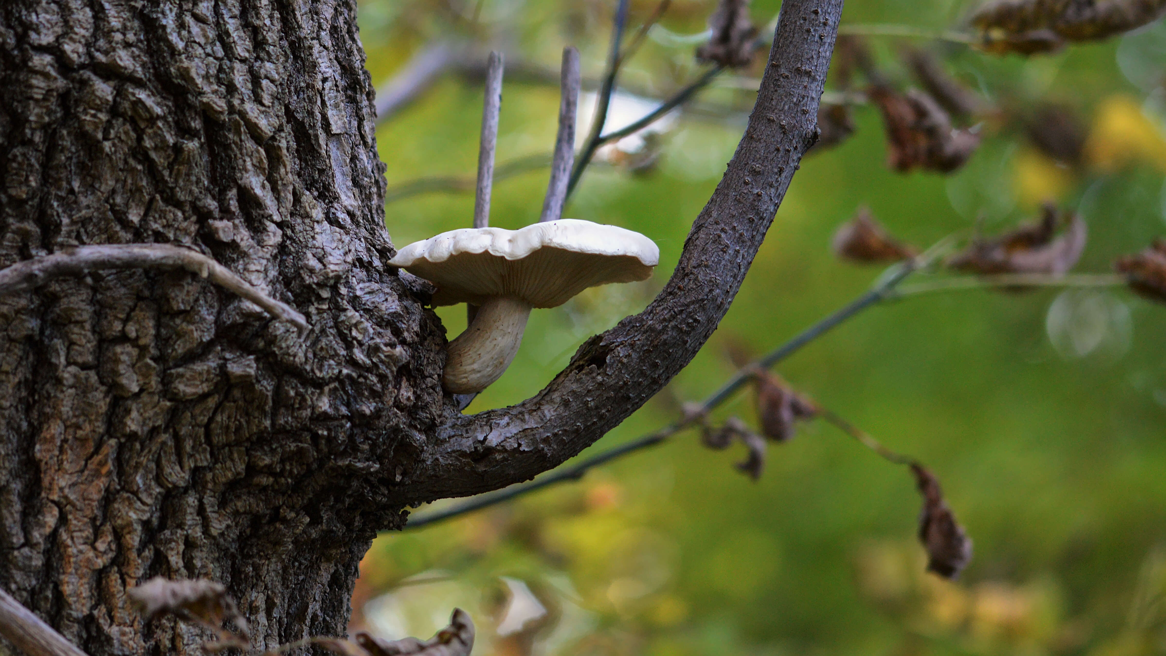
[request] real length of the mushroom cap at column 528, row 260? Answer in cm.
[reply] 8.6 centimeters.
[request] real length of the curled dead leaf at column 1027, row 248? Answer in cm.
[reply] 6.9 centimeters.
[request] real length of the cluster of dry leaves at column 785, row 426? Answer in cm.
[reply] 13.6 centimeters.
